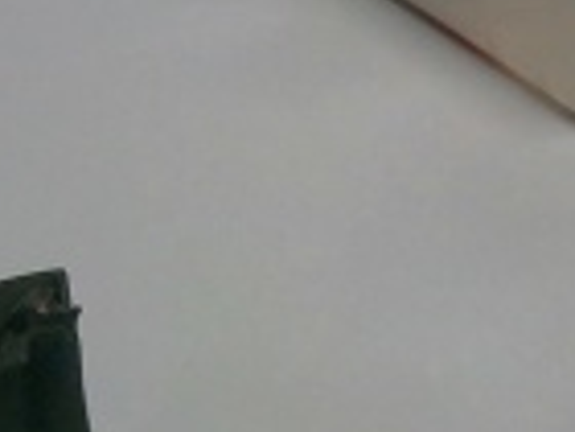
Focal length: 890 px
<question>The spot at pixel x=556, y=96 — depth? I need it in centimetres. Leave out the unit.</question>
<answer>34.5</answer>
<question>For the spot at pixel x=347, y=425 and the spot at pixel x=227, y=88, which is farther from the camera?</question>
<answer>spot at pixel x=227, y=88</answer>
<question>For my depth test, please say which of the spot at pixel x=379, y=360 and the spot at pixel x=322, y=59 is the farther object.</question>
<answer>spot at pixel x=322, y=59</answer>
